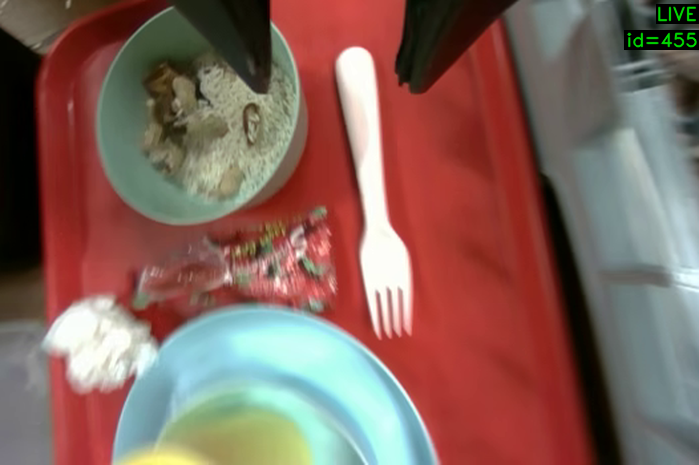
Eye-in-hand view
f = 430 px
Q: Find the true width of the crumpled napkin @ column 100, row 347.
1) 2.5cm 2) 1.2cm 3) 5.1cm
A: 3
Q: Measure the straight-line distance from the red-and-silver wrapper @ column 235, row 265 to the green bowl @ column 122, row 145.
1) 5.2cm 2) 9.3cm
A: 2
